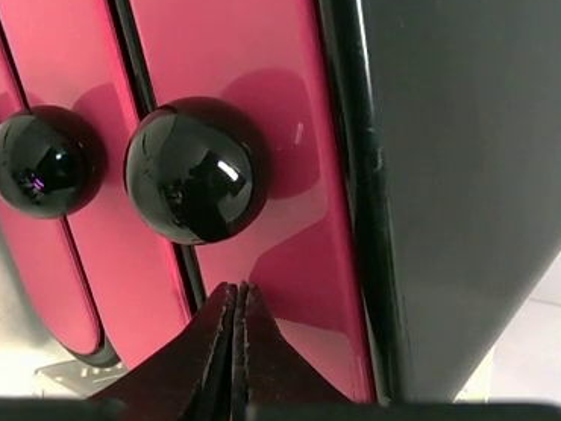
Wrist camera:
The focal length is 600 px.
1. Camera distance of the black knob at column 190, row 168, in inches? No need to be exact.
Approx. 4 inches
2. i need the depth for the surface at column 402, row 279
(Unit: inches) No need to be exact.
Approx. 5 inches
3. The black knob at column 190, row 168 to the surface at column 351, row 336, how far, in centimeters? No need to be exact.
Approx. 5 centimeters
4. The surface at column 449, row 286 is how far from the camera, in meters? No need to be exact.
Approx. 0.15 meters
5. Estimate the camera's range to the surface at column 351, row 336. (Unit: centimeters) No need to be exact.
Approx. 13 centimeters
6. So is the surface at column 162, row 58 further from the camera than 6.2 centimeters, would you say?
Yes
